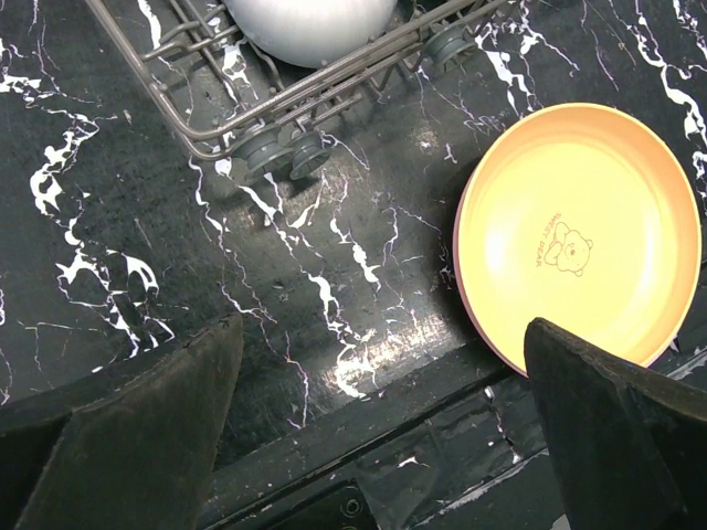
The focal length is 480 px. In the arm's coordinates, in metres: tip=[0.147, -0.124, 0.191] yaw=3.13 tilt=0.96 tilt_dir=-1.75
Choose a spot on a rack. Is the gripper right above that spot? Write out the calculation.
Rack: pixel (434, 38)
Spot straight below the gripper: (322, 311)
Error right in the image ~ 0.049 m
Error up in the image ~ 0.151 m
Image right, in the arm's axes = (cos(yaw), sin(yaw)) = (cos(3.13), sin(3.13)) = (-1.000, 0.012)
Image up, in the arm's axes = (-sin(yaw), cos(yaw)) = (-0.012, -1.000)
Move = error right * image right + error up * image up = 0.049 * (-1.000, 0.012) + 0.151 * (-0.012, -1.000) = (-0.051, -0.150) m
Target = tip + move = (0.147, -0.124) + (-0.051, -0.150) = (0.096, -0.274) m
Distance to move = sqrt((-0.051)**2 + (-0.150)**2) = 0.158 m
Lined up (within 0.02 m)? 0.158 >= 0.02, so no
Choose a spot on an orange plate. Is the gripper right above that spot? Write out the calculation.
Orange plate: pixel (578, 232)
Spot straight below the gripper: (322, 311)
Error right in the image ~ 0.188 m
Error up in the image ~ 0.060 m
Image right, in the arm's axes = (cos(yaw), sin(yaw)) = (cos(3.13), sin(3.13)) = (-1.000, 0.012)
Image up, in the arm's axes = (-sin(yaw), cos(yaw)) = (-0.012, -1.000)
Move = error right * image right + error up * image up = 0.188 * (-1.000, 0.012) + 0.060 * (-0.012, -1.000) = (-0.189, -0.058) m
Target = tip + move = (0.147, -0.124) + (-0.189, -0.058) = (-0.042, -0.182) m
Distance to move = sqrt((-0.189)**2 + (-0.058)**2) = 0.198 m
Lined up (within 0.02 m)? 0.198 >= 0.02, so no
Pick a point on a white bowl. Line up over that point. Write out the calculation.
White bowl: pixel (308, 32)
Spot straight below the gripper: (322, 311)
Error right in the image ~ -0.016 m
Error up in the image ~ 0.168 m
Image right, in the arm's axes = (cos(yaw), sin(yaw)) = (cos(3.13), sin(3.13)) = (-1.000, 0.012)
Image up, in the arm's axes = (-sin(yaw), cos(yaw)) = (-0.012, -1.000)
Move = error right * image right + error up * image up = -0.016 * (-1.000, 0.012) + 0.168 * (-0.012, -1.000) = (0.014, -0.168) m
Target = tip + move = (0.147, -0.124) + (0.014, -0.168) = (0.161, -0.292) m
Distance to move = sqrt(0.014**2 + (-0.168)**2) = 0.169 m
Lined up before the move (within 0.02 m)? 0.169 >= 0.02, so no
